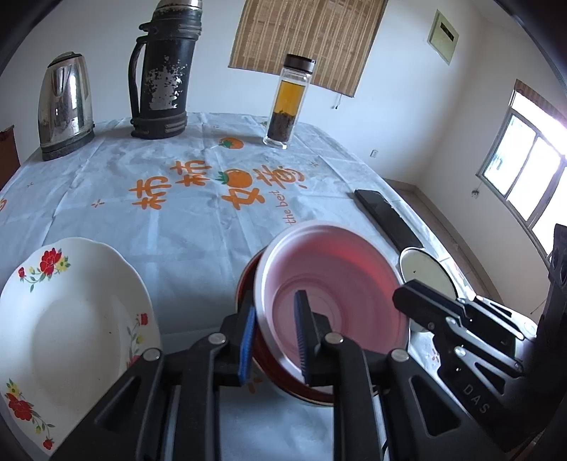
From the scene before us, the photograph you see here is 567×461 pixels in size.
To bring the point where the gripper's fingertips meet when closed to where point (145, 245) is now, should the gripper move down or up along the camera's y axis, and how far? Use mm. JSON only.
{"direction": "up", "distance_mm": 32}

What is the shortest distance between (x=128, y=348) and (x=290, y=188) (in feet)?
1.008

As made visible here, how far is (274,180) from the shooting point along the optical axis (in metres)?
0.346

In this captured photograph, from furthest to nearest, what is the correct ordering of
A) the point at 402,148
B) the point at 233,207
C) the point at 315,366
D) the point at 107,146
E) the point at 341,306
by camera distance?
1. the point at 402,148
2. the point at 107,146
3. the point at 233,207
4. the point at 341,306
5. the point at 315,366

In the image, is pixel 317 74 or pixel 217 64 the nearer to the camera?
pixel 217 64

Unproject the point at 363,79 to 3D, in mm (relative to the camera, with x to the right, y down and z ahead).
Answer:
(835, -1570, 1522)

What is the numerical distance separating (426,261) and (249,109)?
5.861 feet

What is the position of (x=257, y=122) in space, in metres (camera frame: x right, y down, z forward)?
(-0.058, -0.361, 0.578)

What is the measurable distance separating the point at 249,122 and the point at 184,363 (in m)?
0.638

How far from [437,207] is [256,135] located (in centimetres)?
324.6

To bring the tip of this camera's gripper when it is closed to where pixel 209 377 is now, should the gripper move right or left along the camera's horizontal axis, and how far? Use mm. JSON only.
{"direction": "left", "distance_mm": 22}

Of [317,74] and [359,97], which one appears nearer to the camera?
[317,74]

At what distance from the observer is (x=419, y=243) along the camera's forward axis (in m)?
0.329

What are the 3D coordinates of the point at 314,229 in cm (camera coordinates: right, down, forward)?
(2.7, -1.0, 15.4)

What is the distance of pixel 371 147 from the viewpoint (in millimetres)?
2161

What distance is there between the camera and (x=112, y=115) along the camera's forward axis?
1126 millimetres

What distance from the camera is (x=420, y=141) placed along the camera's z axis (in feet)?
7.370

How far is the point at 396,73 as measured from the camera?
1.487 meters

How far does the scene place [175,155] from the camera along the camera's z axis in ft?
1.097

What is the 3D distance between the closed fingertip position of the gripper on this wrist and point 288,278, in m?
0.038

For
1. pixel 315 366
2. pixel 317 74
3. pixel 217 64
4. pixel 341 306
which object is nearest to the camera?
pixel 315 366

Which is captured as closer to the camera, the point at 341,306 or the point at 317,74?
the point at 341,306

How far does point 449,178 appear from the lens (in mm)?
2299

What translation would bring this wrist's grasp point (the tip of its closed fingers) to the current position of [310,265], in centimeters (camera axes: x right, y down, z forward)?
(2.7, -1.7, 3.9)

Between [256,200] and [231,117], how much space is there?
43.4cm

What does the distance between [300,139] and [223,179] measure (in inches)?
13.24

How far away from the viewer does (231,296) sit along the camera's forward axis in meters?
0.189
